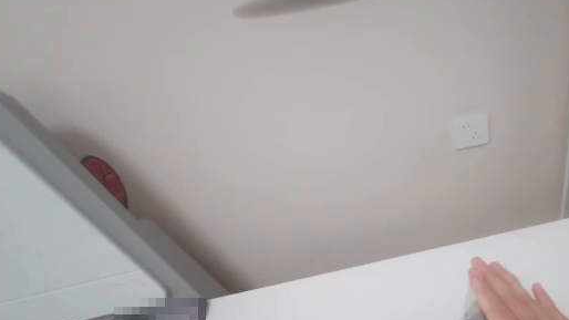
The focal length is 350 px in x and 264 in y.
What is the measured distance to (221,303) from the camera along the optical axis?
1.685 feet

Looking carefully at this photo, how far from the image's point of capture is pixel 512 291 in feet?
0.715

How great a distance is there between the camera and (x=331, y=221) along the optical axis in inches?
40.51

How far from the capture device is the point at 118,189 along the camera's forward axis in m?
0.884

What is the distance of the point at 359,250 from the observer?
40.51 inches

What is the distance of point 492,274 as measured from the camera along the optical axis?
0.759ft
